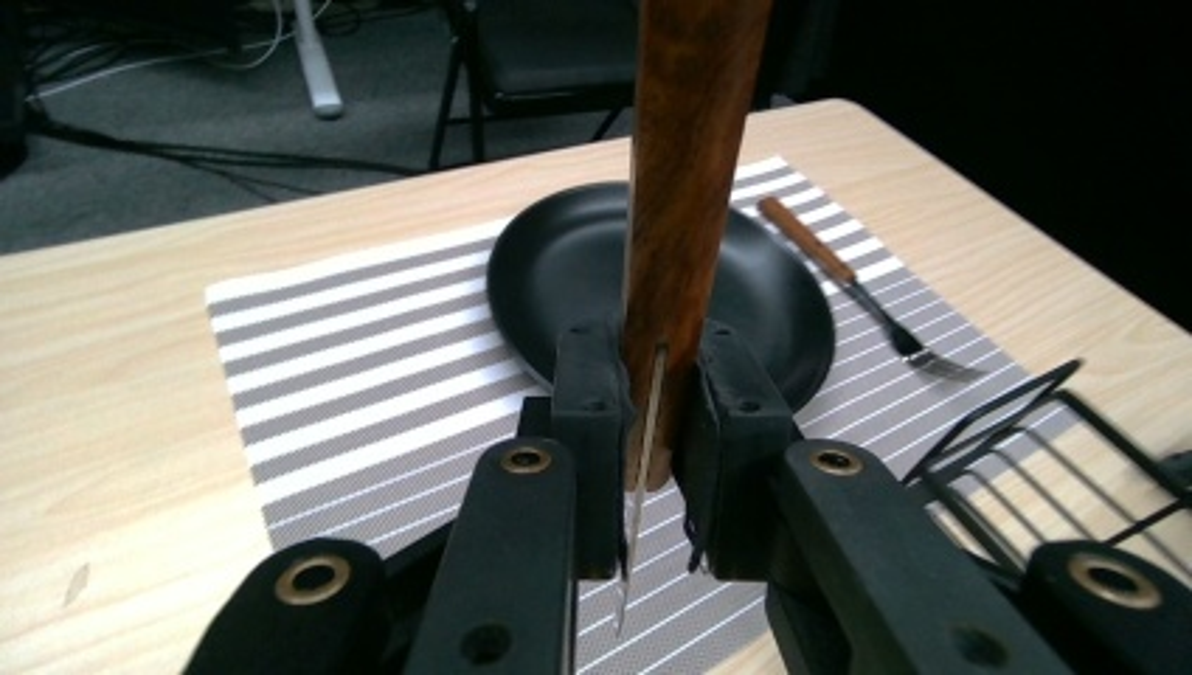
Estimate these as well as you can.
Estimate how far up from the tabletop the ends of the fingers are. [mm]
188
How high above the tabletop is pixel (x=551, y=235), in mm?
17
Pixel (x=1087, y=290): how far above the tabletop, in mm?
0
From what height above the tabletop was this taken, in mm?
276
